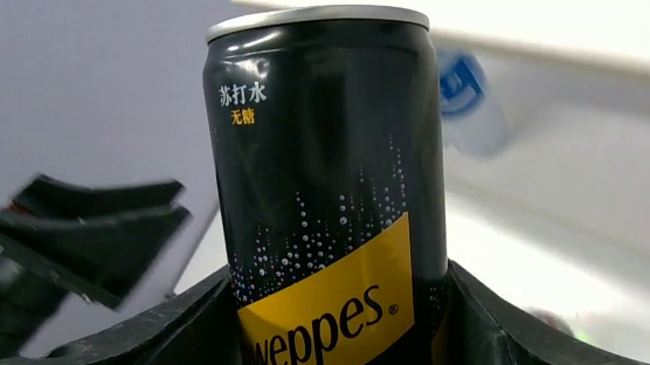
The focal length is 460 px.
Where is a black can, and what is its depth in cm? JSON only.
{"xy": [322, 94], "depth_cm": 8.9}
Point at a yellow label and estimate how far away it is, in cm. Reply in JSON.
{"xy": [311, 333], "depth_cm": 9.9}
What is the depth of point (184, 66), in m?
0.715
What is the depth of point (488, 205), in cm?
57.8
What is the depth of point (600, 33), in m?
0.205
